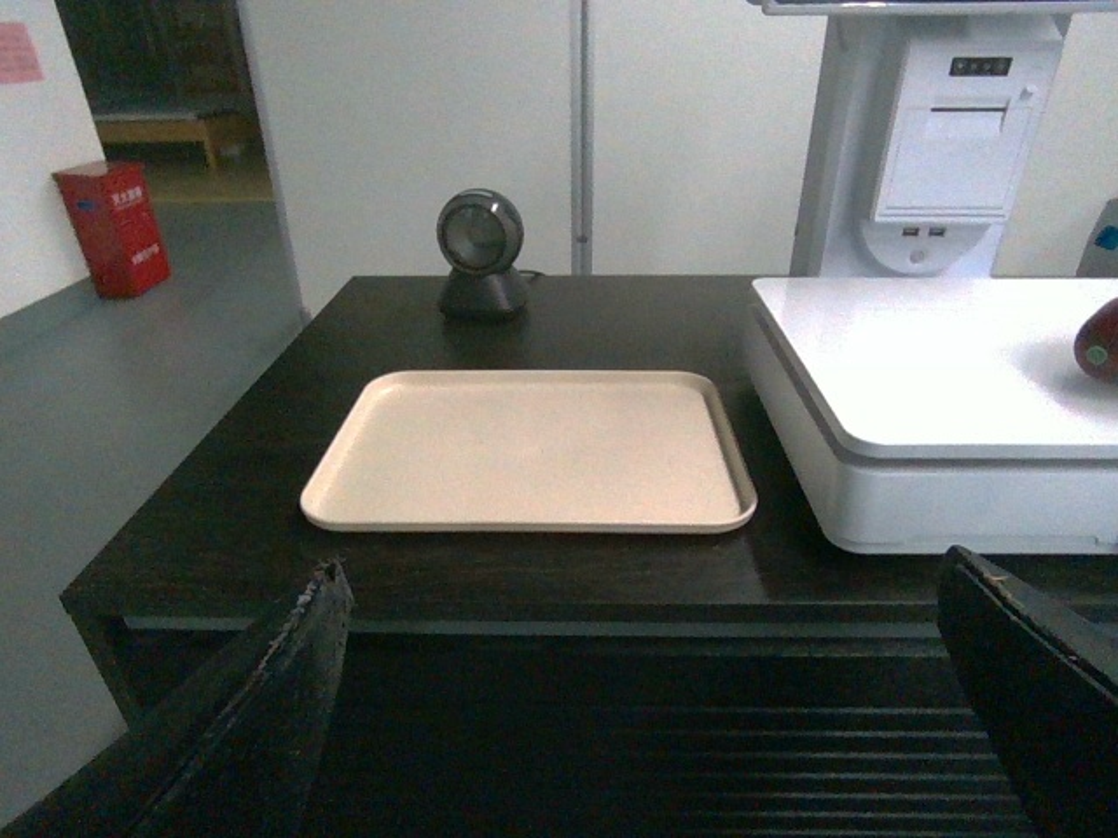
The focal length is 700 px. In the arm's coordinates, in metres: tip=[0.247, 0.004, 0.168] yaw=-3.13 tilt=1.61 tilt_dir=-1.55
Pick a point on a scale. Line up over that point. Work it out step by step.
Scale: at (975, 467)
Where the gripper would land: below the image
Error right in the image ≈ 0.209 m
Error up in the image ≈ 0.247 m
Image right, in the arm's axes = (cos(yaw), sin(yaw)) = (cos(-3.13), sin(-3.13)) = (-1.000, -0.012)
Image up, in the arm's axes = (-sin(yaw), cos(yaw)) = (0.012, -1.000)
Move = error right × image right + error up × image up = 0.209 × (-1.000, -0.012) + 0.247 × (0.012, -1.000) = (-0.206, -0.250) m
New position = tip + move = (0.247, 0.004) + (-0.206, -0.250) = (0.041, -0.246) m
Distance to move = √((-0.206)² + (-0.250)²) = 0.324 m
Lined up before moving (within 0.02 m)? 0.324 ≥ 0.02, so no
